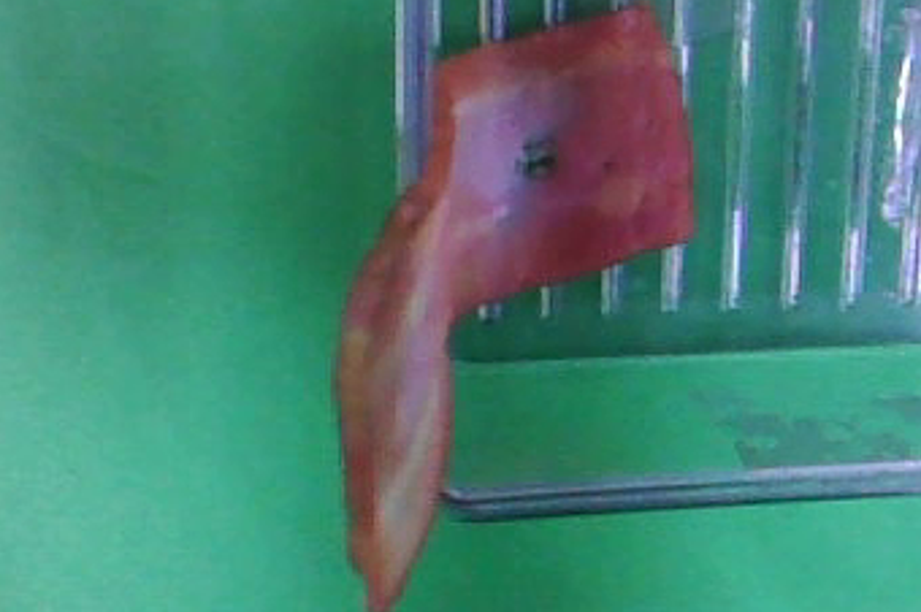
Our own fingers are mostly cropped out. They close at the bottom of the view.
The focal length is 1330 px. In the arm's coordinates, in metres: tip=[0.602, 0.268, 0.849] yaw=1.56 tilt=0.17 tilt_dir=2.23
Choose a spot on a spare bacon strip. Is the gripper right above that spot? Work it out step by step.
Spare bacon strip: pixel (502, 209)
Where the gripper would land: (454, 425)
Offset right in the image ≈ 0.017 m
Offset up in the image ≈ 0.011 m
Image right, in the arm's axes = (cos(yaw), sin(yaw)) = (cos(1.56), sin(1.56)) = (0.011, 1.000)
Image up, in the arm's axes = (-sin(yaw), cos(yaw)) = (-1.000, 0.011)
Move = offset right × image right + offset up × image up = 0.017 × (0.011, 1.000) + 0.011 × (-1.000, 0.011) = (-0.011, 0.017) m
New position = tip + move = (0.602, 0.268) + (-0.011, 0.017) = (0.591, 0.285) m
Distance to move = √((-0.011)² + 0.017²) = 0.02025 m
Lined up (within 0.02 m)? 0.02025 ≥ 0.02, so no
